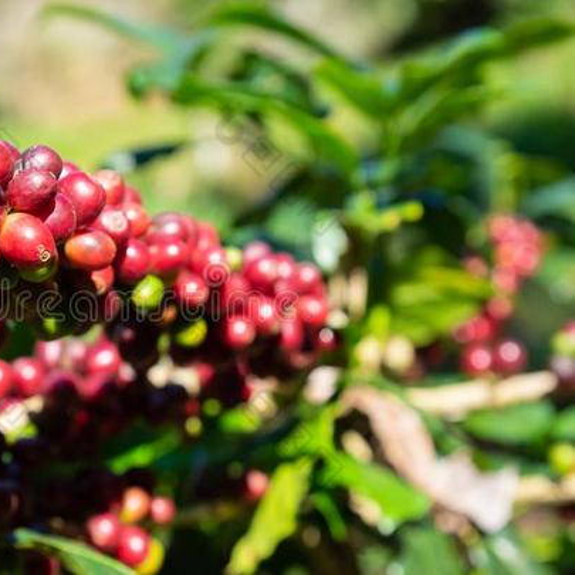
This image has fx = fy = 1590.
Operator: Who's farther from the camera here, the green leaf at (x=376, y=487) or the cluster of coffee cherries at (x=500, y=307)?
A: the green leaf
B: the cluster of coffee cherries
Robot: B
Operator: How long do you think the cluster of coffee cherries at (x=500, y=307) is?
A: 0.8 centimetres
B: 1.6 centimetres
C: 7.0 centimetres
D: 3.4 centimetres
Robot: C
